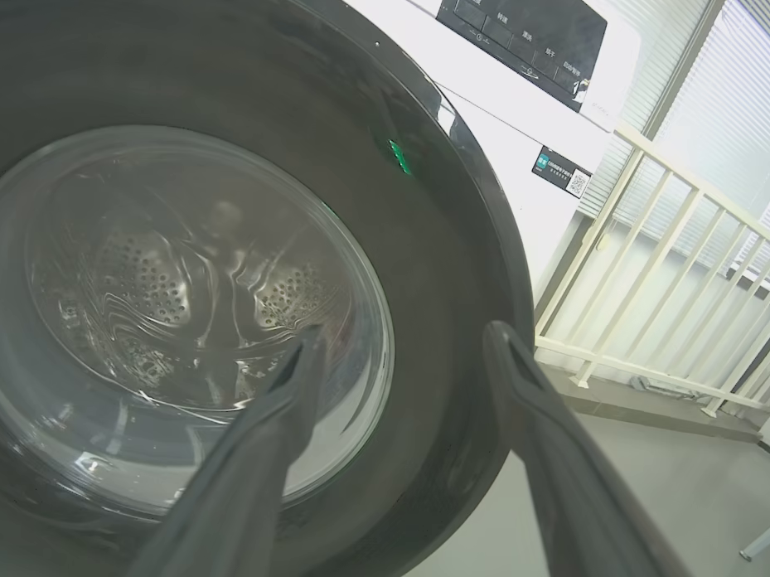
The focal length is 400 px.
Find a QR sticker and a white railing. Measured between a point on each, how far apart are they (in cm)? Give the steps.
QR sticker: at (580, 180), depth ≈ 38.5 cm
White railing: at (698, 354), depth ≈ 178.9 cm
Gap across the image ≈ 125.4 cm
Depth gap = 178.9 - 38.5 = 140.4 cm
Straight-line distance = sqrt(gap across the image^2 + depth gap^2) = sqrt(125.4^2 + 140.4^2) = 188.2 cm
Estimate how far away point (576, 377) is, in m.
1.76
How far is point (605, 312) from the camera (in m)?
1.63
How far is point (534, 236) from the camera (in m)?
0.40
